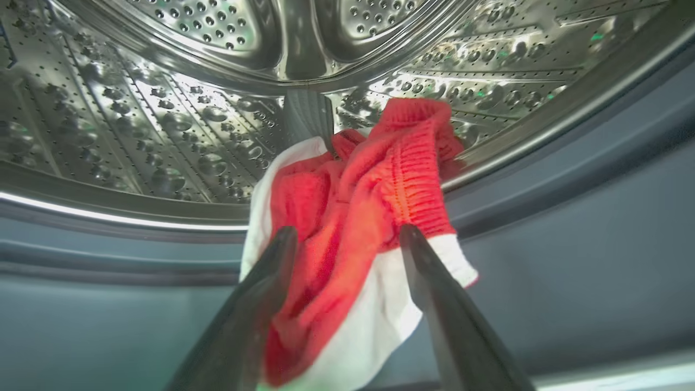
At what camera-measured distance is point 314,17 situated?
0.330 m

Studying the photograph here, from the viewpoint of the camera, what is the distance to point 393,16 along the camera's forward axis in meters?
0.330

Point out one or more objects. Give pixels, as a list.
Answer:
- grey rubber seal (543, 245)
- drum (163, 136)
